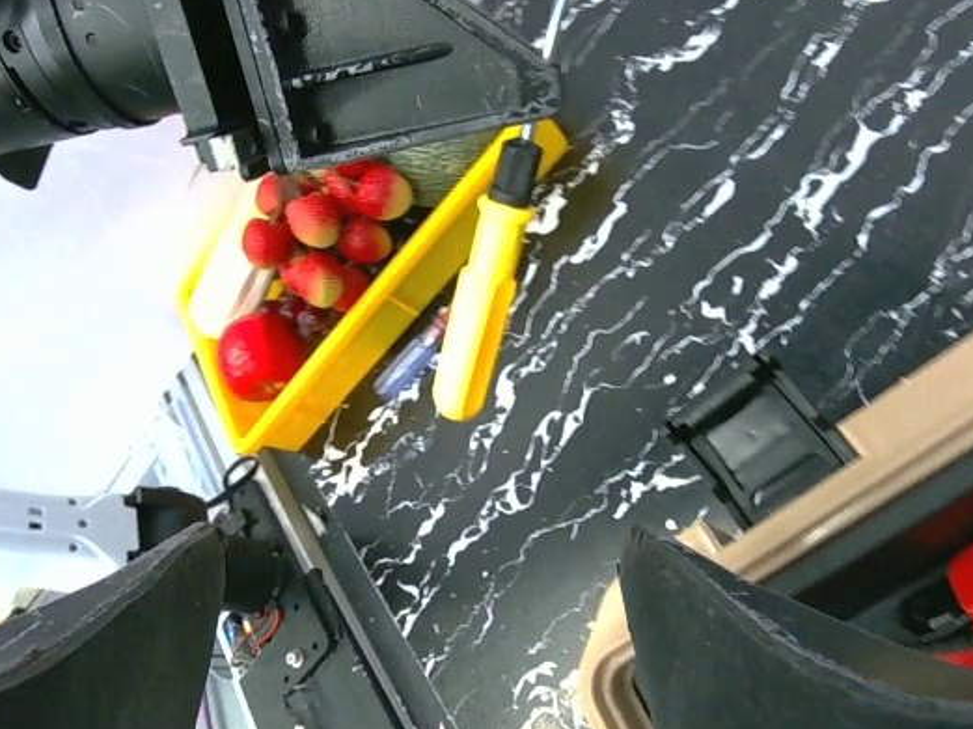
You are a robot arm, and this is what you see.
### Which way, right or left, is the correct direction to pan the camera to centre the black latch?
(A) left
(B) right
(B) right

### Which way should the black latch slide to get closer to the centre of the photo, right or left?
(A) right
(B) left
(B) left

